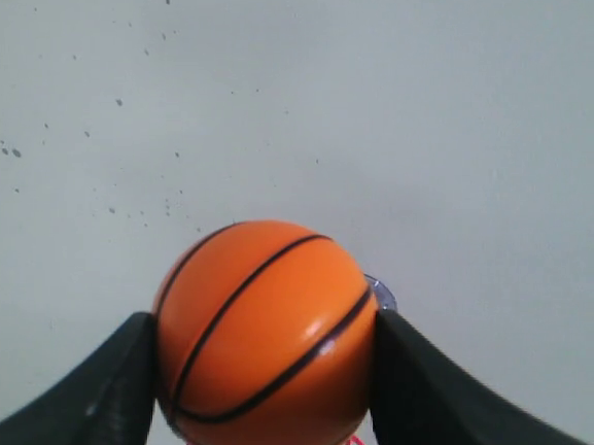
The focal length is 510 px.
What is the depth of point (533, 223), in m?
0.213
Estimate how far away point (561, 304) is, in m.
0.222
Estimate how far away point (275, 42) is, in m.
0.225
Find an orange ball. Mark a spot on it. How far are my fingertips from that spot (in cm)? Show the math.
Where the fingertips would meet: at (260, 347), depth ≈ 12.0 cm
Orange ball: at (266, 310), depth ≈ 9.6 cm
Forward = object depth - fingertip depth = 9.6 - 12.0 = -2.4 cm
Right of the fingertips ≈ 0.1 cm
Down from the fingertips ≈ -1.3 cm
Distance = √(forward² + right² + down²) = √((-2.4)² + 0.1² + (-1.3)²) = 2.7 cm
